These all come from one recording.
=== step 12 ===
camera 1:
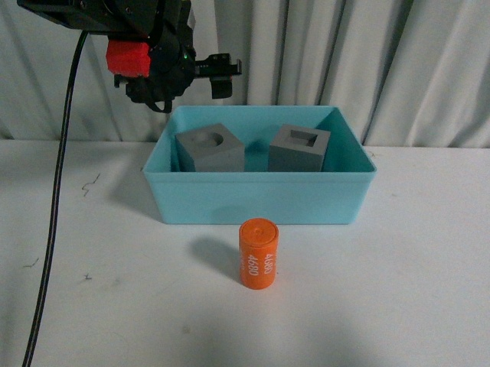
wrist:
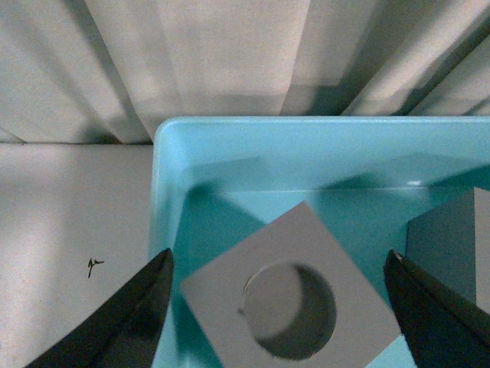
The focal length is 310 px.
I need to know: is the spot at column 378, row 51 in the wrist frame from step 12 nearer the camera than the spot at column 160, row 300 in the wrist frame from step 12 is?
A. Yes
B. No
B

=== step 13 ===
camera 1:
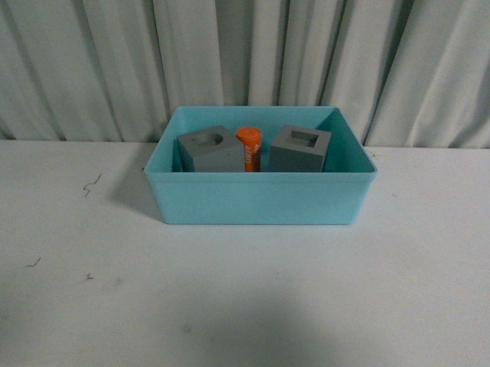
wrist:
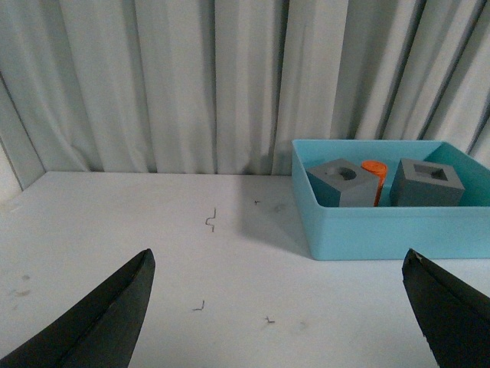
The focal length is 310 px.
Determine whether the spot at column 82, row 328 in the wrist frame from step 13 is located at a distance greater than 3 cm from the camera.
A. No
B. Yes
B

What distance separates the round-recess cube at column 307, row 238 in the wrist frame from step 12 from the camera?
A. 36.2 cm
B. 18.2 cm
B

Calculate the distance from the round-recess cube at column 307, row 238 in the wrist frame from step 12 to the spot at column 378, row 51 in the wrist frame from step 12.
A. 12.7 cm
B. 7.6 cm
A

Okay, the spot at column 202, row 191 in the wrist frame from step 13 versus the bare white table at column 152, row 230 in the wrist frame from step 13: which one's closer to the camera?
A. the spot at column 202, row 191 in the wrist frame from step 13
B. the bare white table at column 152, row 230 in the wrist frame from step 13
B

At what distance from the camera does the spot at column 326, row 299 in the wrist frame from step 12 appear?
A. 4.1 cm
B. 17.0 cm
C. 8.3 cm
B

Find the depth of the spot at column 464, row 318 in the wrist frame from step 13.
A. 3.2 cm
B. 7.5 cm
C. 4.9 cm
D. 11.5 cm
B

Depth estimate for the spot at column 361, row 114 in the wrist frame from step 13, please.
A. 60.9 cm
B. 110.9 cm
A

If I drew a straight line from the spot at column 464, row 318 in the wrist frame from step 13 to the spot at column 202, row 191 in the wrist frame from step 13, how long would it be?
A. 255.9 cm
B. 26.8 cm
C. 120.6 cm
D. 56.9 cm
D

